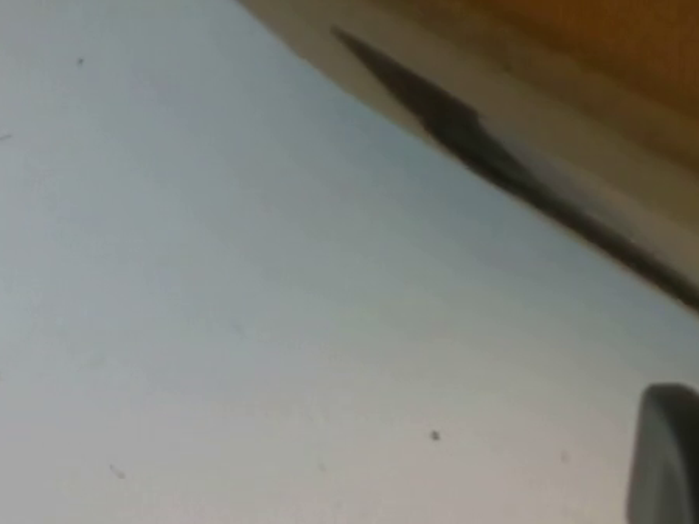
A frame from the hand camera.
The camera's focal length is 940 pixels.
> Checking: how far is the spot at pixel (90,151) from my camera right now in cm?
44.8 cm
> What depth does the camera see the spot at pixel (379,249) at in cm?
39.3 cm
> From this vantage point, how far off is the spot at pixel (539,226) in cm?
37.9 cm
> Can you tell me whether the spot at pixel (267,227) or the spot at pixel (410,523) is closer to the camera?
the spot at pixel (410,523)
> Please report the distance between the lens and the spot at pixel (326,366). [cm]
38.2 cm
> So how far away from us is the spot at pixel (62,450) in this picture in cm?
40.1 cm
